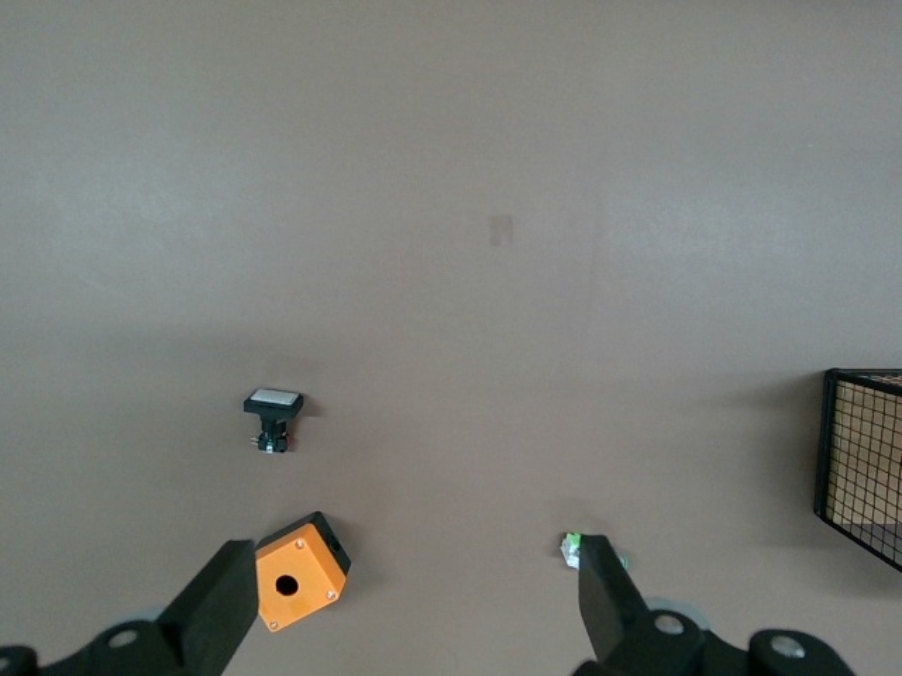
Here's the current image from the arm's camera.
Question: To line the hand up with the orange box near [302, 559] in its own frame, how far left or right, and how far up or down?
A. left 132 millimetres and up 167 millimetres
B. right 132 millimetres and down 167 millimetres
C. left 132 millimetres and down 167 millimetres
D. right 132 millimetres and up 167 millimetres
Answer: C

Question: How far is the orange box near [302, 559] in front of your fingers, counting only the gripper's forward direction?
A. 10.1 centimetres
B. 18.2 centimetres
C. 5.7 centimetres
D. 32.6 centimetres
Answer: D

